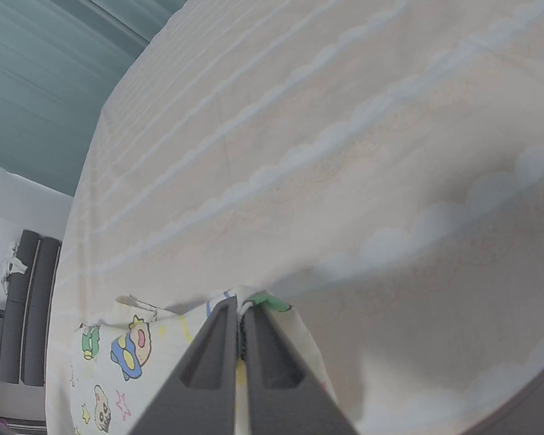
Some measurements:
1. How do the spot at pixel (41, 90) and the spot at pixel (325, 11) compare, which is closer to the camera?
spot at pixel (325, 11)
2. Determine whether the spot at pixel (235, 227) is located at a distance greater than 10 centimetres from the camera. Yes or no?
Yes.
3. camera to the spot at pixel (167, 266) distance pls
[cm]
20.4
